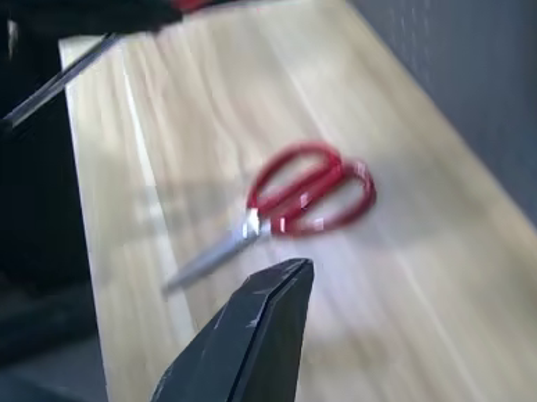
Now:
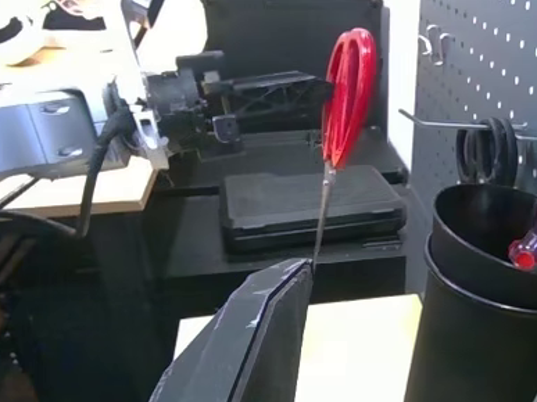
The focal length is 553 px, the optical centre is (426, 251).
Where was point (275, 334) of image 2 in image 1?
on the gripper
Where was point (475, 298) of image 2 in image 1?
out of view
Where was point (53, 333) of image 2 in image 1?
out of view
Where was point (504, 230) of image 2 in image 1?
out of view
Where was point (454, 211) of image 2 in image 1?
out of view
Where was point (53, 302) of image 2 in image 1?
out of view
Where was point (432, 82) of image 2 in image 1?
out of view
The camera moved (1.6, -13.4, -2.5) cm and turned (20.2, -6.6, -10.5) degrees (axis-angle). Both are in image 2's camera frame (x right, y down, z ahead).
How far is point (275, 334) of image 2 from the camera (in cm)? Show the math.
Match in image 1: it moves with the camera, so can't triangulate
Depth ≈ 10.1 cm
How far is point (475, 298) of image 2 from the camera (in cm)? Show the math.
Match in image 1: out of view, so can't triangulate
Depth ≈ 22.0 cm
